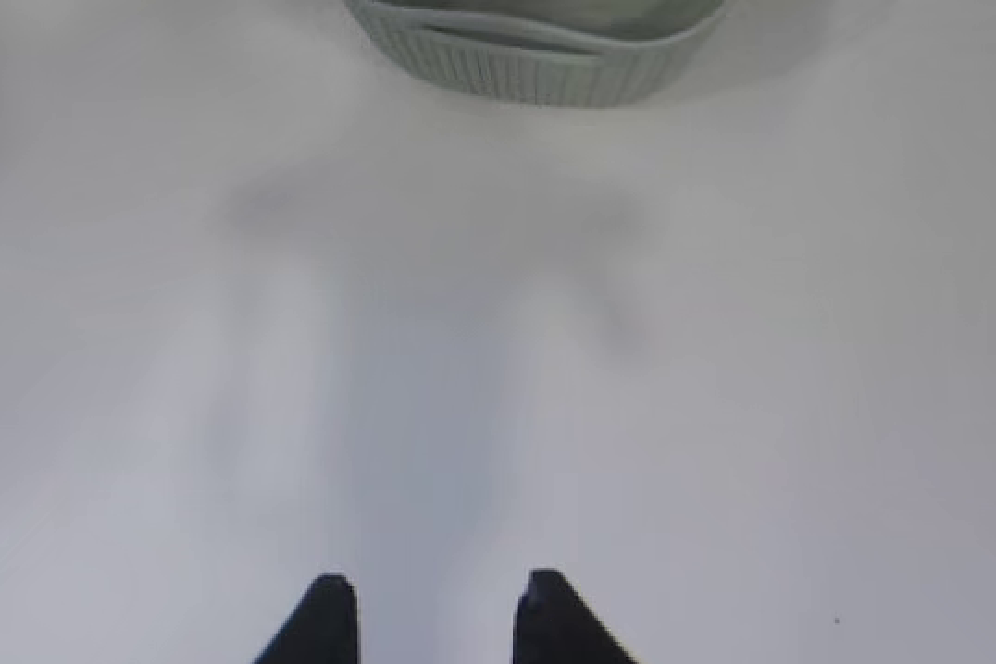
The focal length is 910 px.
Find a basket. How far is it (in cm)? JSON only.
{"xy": [535, 56], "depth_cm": 31.9}
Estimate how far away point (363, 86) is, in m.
0.404
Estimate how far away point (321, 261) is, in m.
0.400
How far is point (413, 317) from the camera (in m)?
0.394
